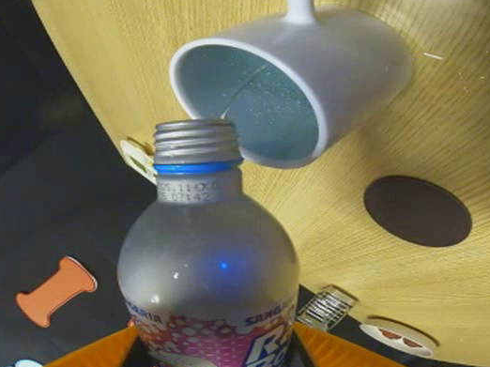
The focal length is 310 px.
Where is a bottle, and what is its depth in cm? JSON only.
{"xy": [206, 261], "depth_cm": 8.6}
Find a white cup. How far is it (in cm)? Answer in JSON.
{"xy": [302, 68], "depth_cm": 6.8}
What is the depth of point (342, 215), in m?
0.239
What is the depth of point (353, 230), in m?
0.245
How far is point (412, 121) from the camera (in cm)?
11.9
